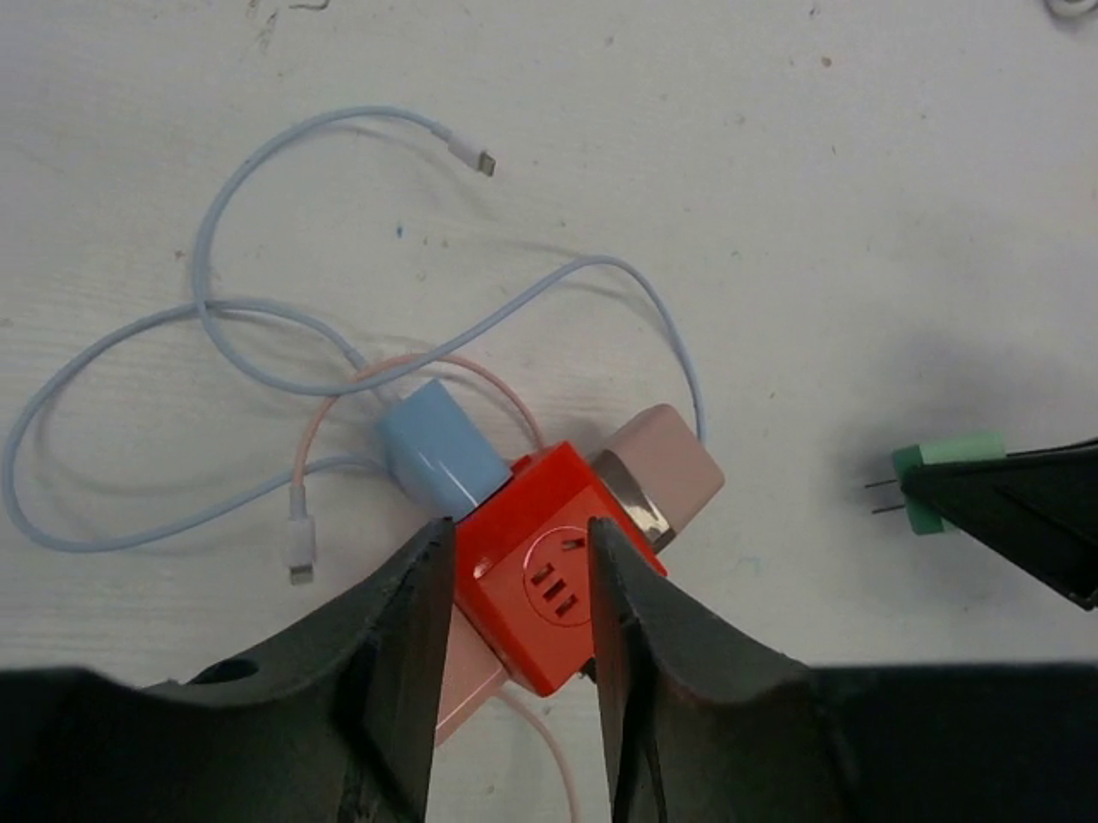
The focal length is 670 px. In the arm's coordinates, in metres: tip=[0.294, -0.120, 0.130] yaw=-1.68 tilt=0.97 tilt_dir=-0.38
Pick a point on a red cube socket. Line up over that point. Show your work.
Red cube socket: pixel (524, 595)
Where the gripper would land: (457, 510)
Error right in the image ≈ 0.019 m
Error up in the image ≈ -0.026 m
Image right, in the arm's axes = (cos(yaw), sin(yaw)) = (cos(-1.68), sin(-1.68)) = (-0.109, -0.994)
Image up, in the arm's axes = (-sin(yaw), cos(yaw)) = (0.994, -0.109)
Move = error right * image right + error up * image up = 0.019 * (-0.109, -0.994) + (-0.026) * (0.994, -0.109) = (-0.028, -0.016) m
New position = tip + move = (0.294, -0.120) + (-0.028, -0.016) = (0.266, -0.136) m
Distance to move = sqrt((-0.028)^2 + (-0.016)^2) = 0.032 m
Lined up before the move (within 0.02 m)? 0.032 >= 0.02, so no
